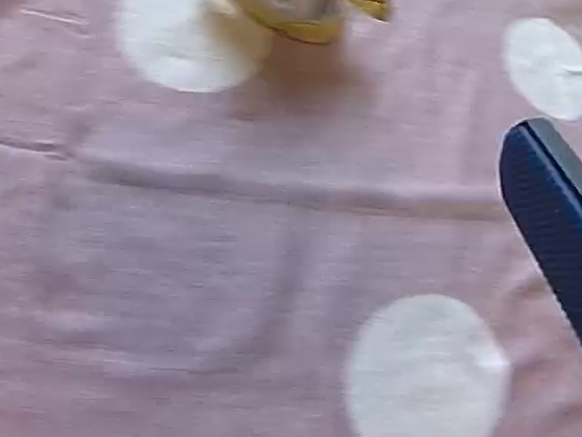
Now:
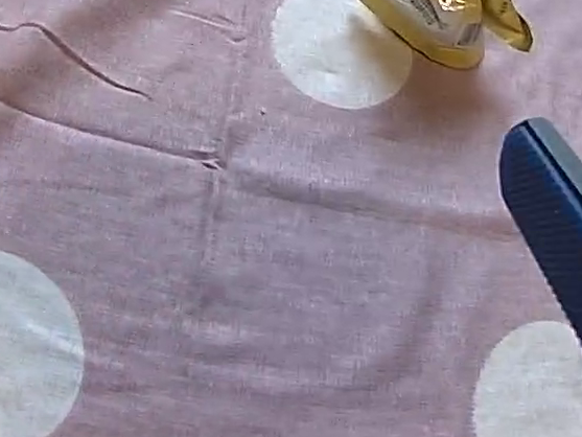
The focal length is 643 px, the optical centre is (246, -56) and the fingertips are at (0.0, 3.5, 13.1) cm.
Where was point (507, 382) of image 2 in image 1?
[383, 359]
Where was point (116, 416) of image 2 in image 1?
out of view
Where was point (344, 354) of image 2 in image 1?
[201, 338]
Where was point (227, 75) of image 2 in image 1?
[73, 68]
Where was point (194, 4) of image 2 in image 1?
[41, 2]
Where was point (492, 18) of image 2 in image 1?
out of view
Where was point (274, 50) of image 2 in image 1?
[120, 40]
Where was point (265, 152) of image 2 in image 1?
[111, 140]
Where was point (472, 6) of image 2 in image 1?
out of view
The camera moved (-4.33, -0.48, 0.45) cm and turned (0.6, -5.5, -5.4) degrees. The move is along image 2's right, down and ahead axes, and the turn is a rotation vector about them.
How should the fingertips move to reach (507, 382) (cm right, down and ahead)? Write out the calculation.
In image 1: (383, 359)
Lens distortion: too large to triangulate
Estimated depth: about 18.4 cm
Right of the camera: about 9.7 cm
Down from the camera: about 16.3 cm
Offset = (right, down, depth) - fingertips = (9.7, 16.3, 18.4) - (0.0, 3.5, 13.1) = (9.7, 12.8, 5.3) cm
Would closing now pinch that exact spot? no
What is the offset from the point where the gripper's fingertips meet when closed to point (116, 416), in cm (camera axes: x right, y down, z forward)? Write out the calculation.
In image 1: out of view, so can't triangulate
Estimated depth: about 15.0 cm
Right of the camera: about -3.8 cm
Down from the camera: about 14.0 cm
Offset = (right, down, depth) - fingertips = (-3.8, 14.0, 15.0) - (0.0, 3.5, 13.1) = (-3.8, 10.5, 1.9) cm
Would closing now pinch that exact spot? no
